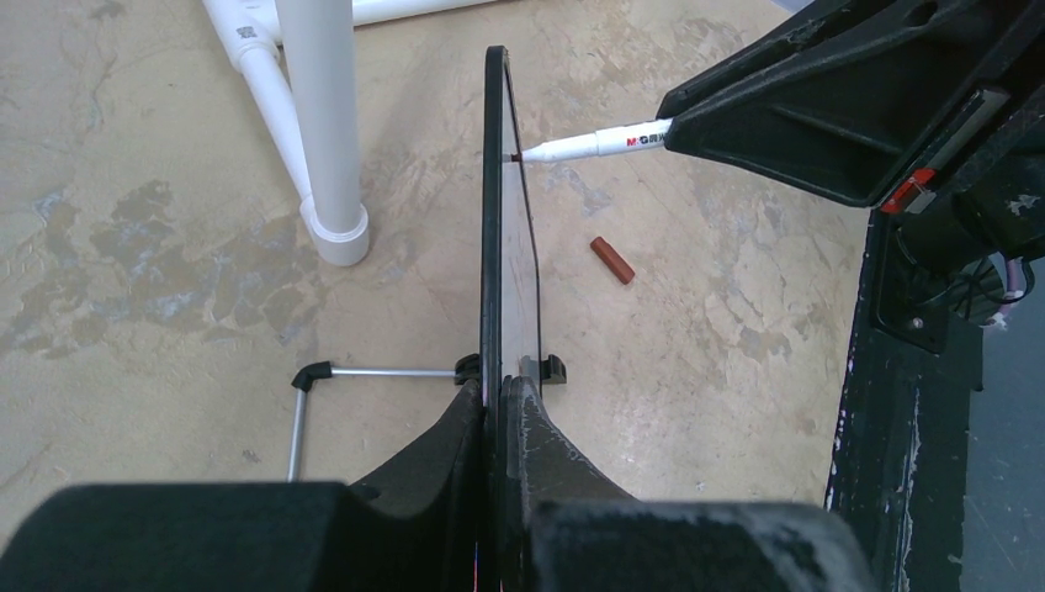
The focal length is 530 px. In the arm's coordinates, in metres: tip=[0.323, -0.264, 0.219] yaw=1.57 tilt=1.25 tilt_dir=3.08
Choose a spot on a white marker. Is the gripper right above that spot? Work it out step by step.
White marker: pixel (640, 136)
Where the gripper would land: (451, 463)
Error right in the picture ≈ 0.050 m
Error up in the picture ≈ 0.097 m
Picture right, in the arm's axes = (cos(yaw), sin(yaw)) = (cos(1.57), sin(1.57)) = (0.001, 1.000)
Picture up, in the arm's axes = (-sin(yaw), cos(yaw)) = (-1.000, 0.001)
Move = error right × picture right + error up × picture up = 0.050 × (0.001, 1.000) + 0.097 × (-1.000, 0.001) = (-0.097, 0.050) m
Target = tip + move = (0.323, -0.264) + (-0.097, 0.050) = (0.226, -0.214) m
Length of the move = √((-0.097)² + 0.050²) = 0.109 m
Lined up (within 0.02 m)? 0.109 ≥ 0.02, so no
